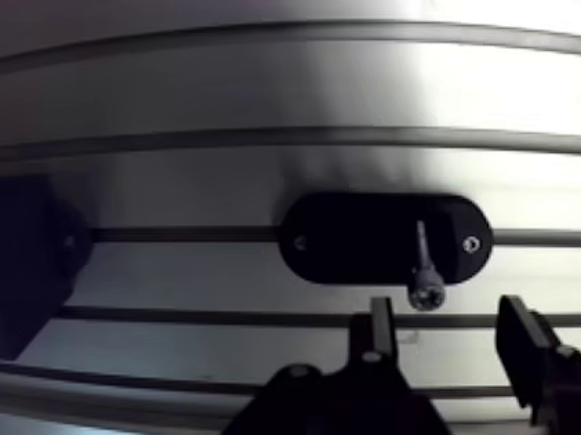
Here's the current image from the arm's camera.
To tow the bolt at (471, 242) closer to the centre of the photo, which side of it should the rope be tied to, left or right?
left
To tow the bolt at (471, 242) further from the centre of the photo, which side of it should the rope be tied to, right or left?
right
